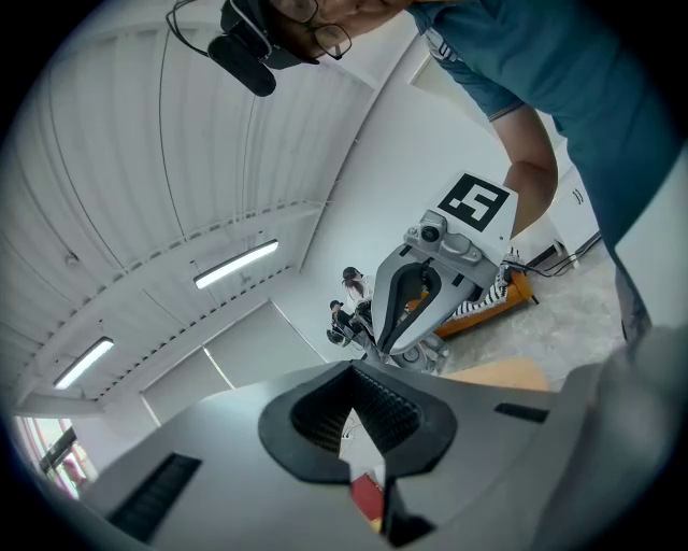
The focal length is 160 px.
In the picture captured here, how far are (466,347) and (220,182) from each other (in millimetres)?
2884

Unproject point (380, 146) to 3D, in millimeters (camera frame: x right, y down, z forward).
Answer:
(408, -1615, 1682)

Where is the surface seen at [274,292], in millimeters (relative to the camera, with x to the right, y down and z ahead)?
(-1576, 332, 3362)

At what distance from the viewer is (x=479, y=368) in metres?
0.67

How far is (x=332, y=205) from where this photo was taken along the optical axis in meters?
2.49

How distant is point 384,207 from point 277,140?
149.3cm

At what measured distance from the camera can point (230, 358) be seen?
2.48 m

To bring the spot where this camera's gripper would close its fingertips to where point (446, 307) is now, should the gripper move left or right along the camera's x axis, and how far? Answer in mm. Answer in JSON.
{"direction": "right", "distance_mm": 77}

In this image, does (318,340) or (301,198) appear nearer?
(301,198)

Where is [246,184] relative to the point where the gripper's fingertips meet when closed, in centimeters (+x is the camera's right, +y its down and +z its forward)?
(-104.0, -100.6, 127.7)

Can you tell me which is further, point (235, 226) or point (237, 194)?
point (235, 226)

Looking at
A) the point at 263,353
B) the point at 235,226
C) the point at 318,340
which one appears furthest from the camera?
the point at 318,340

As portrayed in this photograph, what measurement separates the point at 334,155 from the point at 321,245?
1609 mm

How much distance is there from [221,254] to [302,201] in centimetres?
136.9

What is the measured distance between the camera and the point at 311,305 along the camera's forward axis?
3600 mm

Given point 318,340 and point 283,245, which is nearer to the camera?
point 283,245

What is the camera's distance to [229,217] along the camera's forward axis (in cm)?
151.5

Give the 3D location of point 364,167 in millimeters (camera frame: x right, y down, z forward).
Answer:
(238, -1461, 1919)

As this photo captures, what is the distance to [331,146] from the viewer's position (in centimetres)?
178.5

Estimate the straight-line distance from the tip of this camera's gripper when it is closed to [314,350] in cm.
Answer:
352.1

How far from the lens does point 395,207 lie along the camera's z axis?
1.99 m

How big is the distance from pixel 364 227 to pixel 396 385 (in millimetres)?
2460

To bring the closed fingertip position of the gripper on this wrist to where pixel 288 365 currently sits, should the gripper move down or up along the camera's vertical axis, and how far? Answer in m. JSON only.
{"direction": "down", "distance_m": 1.702}

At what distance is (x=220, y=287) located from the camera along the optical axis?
228.9cm

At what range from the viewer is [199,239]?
133.6 cm

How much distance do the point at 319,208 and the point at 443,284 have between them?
2.59m

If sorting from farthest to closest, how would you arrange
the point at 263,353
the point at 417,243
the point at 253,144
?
the point at 263,353, the point at 253,144, the point at 417,243
